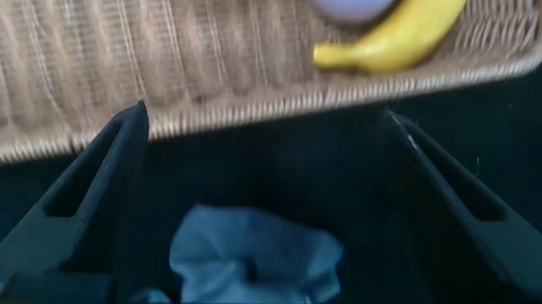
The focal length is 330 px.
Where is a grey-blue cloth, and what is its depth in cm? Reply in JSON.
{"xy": [250, 258], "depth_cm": 20.2}
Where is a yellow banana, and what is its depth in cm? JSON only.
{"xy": [404, 38], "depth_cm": 20.1}
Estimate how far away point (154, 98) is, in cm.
21.9
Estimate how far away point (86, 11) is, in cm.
21.1
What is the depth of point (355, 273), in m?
0.257
